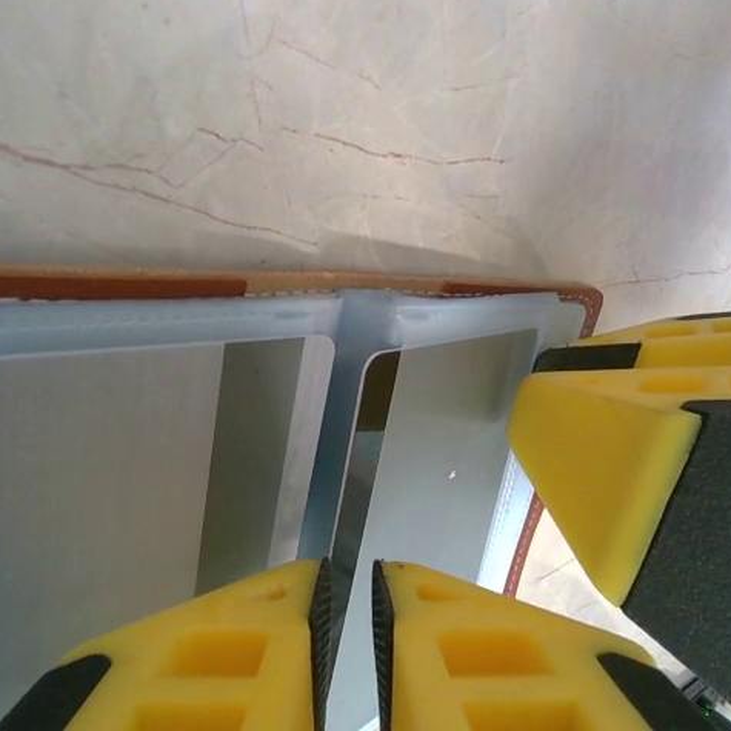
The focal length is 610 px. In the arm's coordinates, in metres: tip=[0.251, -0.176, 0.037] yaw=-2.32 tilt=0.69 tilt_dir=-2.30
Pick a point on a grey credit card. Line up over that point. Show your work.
Grey credit card: pixel (51, 502)
Where the gripper would land: (297, 541)
Offset right in the image ≈ -0.034 m
Offset up in the image ≈ 0.023 m
Image right, in the arm's axes = (cos(yaw), sin(yaw)) = (cos(-2.32), sin(-2.32)) = (-0.681, -0.732)
Image up, in the arm's axes = (-sin(yaw), cos(yaw)) = (0.732, -0.681)
Move = offset right * image right + offset up * image up = -0.034 * (-0.681, -0.732) + 0.023 * (0.732, -0.681) = (0.040, 0.009) m
New position = tip + move = (0.251, -0.176) + (0.040, 0.009) = (0.291, -0.167) m
Length of the move = sqrt(0.040^2 + 0.009^2) = 0.041 m
Already lined up (within 0.02 m)? 0.041 >= 0.02, so no
